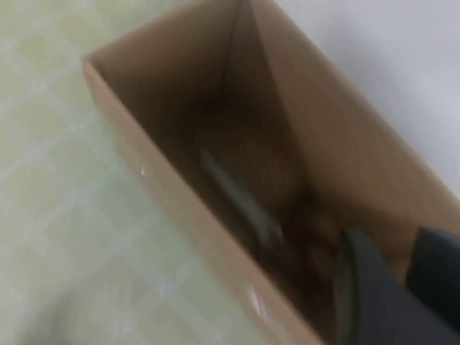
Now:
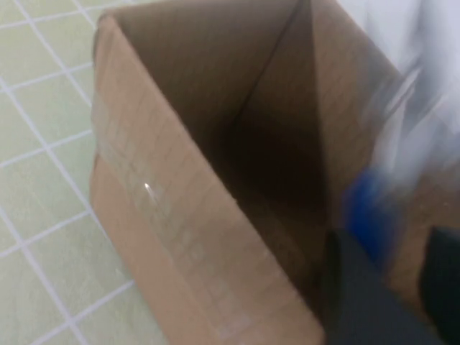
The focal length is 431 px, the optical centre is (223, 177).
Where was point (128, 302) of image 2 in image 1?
[152, 225]
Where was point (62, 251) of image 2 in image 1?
[98, 197]
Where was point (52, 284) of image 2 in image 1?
[96, 221]
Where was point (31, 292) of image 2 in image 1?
[83, 228]
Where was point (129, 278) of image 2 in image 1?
[150, 208]
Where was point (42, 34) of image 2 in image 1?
[45, 23]
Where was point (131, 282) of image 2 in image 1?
[152, 211]
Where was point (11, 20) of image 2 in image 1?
[18, 16]
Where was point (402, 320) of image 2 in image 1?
on the gripper
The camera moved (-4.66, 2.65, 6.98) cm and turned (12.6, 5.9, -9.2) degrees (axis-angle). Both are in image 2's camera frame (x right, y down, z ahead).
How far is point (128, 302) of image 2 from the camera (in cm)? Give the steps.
Match in image 1: (152, 225)
Lens distortion: small
Corrected for the turn = (152, 225) rotated by (-12.6, -5.9, 9.2) degrees = (86, 310)
Disparity in x = 86 - 128 = -42 px
Pixels from centre = 86 - 223 = -137 px
Depth = (focal length * move right - pixels from centre * move ahead) / disparity = (431 * (-4.66) - (-137) * 6.98) / (-42) = (-2008.46 - (-956.26)) / (-42) = -1052.2 / (-42) = 25.1 cm
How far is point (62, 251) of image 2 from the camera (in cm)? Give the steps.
Match in image 1: (98, 197)
Lens distortion: small
Corrected for the turn = (98, 197) rotated by (-12.6, -5.9, 9.2) degrees = (34, 271)
Disparity in x = 34 - 62 = -28 px
Pixels from centre = 34 - 223 = -189 px
Depth = (focal length * move right - pixels from centre * move ahead) / disparity = (431 * (-4.66) - (-189) * 6.98) / (-28) = (-2008.46 - (-1319.22)) / (-28) = -689.24 / (-28) = 24.6 cm
